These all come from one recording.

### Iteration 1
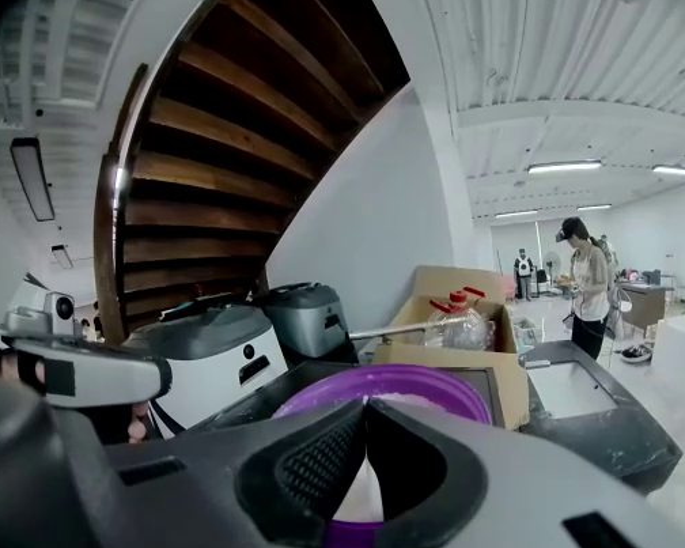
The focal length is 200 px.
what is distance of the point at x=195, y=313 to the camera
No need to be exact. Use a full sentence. The estimated depth of the point at x=195, y=313 from the camera is 65 cm.
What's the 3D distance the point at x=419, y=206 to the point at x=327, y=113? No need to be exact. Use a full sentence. The distance separating the point at x=419, y=206 and the point at x=327, y=113 is roughly 89 cm.
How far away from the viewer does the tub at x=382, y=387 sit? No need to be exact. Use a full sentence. The estimated depth of the tub at x=382, y=387 from the camera is 20 cm.

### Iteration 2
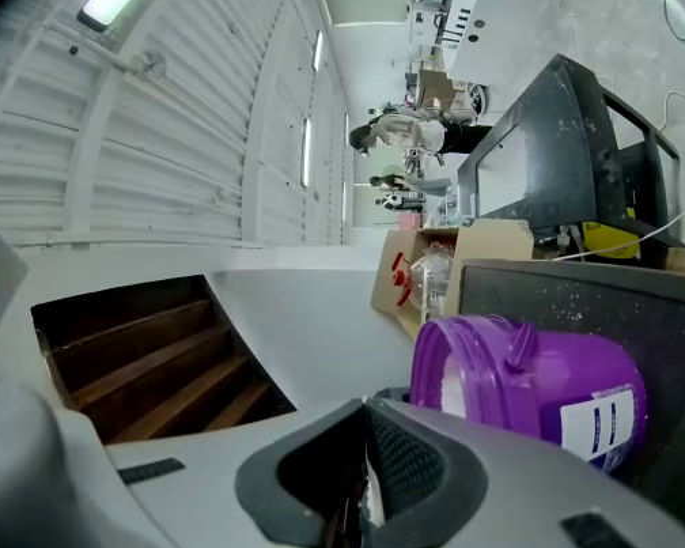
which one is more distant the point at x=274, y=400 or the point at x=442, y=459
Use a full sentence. In this photo, of the point at x=274, y=400 and the point at x=442, y=459, the more distant one is the point at x=274, y=400.
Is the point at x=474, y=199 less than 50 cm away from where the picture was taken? No
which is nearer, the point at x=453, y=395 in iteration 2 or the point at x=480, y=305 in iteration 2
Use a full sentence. Comparing how far the point at x=453, y=395 in iteration 2 and the point at x=480, y=305 in iteration 2 are from the camera, the nearer is the point at x=453, y=395 in iteration 2.
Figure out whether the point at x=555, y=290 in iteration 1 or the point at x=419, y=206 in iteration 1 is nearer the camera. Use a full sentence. Measured from the camera, the closer of the point at x=419, y=206 in iteration 1 and the point at x=555, y=290 in iteration 1 is the point at x=419, y=206 in iteration 1.
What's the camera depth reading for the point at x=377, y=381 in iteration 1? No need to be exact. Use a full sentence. The point at x=377, y=381 in iteration 1 has a depth from the camera of 20 cm.
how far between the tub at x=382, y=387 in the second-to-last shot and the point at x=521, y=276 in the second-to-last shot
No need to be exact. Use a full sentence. The straight-line distance between the tub at x=382, y=387 in the second-to-last shot and the point at x=521, y=276 in the second-to-last shot is 630 cm.
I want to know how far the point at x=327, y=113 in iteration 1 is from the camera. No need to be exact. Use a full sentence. From the lens, the point at x=327, y=113 in iteration 1 is about 125 cm away.
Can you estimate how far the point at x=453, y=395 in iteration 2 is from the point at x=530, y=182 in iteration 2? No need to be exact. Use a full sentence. The point at x=453, y=395 in iteration 2 lies at a distance from the point at x=530, y=182 in iteration 2 of about 80 cm.
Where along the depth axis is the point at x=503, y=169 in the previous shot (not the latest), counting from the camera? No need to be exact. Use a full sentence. The point at x=503, y=169 in the previous shot (not the latest) sits 269 cm from the camera.
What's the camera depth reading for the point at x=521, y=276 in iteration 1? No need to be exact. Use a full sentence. From where the picture was taken, the point at x=521, y=276 in iteration 1 is about 437 cm away.
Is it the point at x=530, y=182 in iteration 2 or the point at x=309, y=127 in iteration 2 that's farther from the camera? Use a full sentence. For the point at x=530, y=182 in iteration 2 versus the point at x=309, y=127 in iteration 2, the deeper object is the point at x=309, y=127 in iteration 2.
